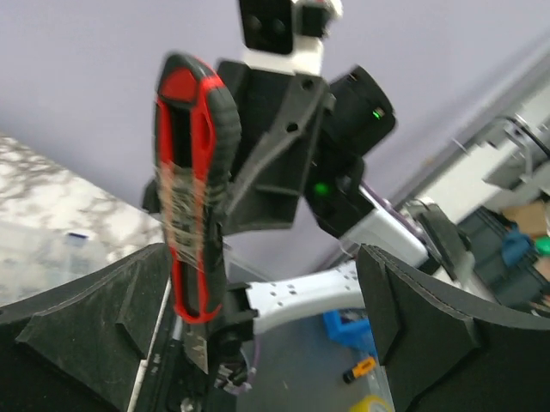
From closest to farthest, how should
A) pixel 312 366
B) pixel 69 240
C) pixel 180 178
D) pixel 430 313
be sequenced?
pixel 430 313
pixel 180 178
pixel 69 240
pixel 312 366

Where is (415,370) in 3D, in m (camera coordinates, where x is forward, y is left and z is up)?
(0.092, -0.038, -0.044)

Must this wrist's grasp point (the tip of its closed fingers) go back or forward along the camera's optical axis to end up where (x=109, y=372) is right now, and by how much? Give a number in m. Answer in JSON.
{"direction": "back", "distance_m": 0.051}

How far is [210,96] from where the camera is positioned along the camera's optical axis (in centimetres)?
13.7

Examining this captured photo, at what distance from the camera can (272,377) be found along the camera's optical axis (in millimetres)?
620

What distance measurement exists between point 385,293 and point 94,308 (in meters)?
0.091

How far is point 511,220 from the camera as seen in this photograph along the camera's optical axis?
2.341 m

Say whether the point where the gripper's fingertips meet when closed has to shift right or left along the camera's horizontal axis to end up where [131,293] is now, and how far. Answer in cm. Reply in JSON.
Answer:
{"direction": "left", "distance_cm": 4.2}

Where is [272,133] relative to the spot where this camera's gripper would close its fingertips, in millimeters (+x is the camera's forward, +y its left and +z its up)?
(52, -4, 65)

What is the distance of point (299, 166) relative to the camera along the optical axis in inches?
8.67

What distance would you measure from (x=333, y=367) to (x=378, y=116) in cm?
64.1

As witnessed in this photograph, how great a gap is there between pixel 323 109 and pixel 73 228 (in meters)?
0.516

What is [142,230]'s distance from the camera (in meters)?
0.671

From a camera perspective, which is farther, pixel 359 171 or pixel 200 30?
pixel 200 30

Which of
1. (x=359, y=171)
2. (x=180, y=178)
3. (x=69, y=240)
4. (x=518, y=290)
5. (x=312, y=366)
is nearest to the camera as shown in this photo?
(x=180, y=178)

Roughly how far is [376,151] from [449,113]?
6.12 inches

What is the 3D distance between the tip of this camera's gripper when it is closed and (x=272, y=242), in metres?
0.673

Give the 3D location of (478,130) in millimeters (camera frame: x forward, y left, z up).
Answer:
(648, -389, 154)

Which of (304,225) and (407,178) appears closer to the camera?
(407,178)

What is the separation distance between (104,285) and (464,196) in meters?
2.610

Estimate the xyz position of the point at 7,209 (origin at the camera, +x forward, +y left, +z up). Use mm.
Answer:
(510, 414, 2)

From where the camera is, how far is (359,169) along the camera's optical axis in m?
0.328

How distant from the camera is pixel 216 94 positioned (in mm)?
138

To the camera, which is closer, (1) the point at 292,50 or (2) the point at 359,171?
(1) the point at 292,50

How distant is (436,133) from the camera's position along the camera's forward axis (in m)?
0.674

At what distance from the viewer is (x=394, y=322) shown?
0.108 m

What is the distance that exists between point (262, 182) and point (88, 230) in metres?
0.496
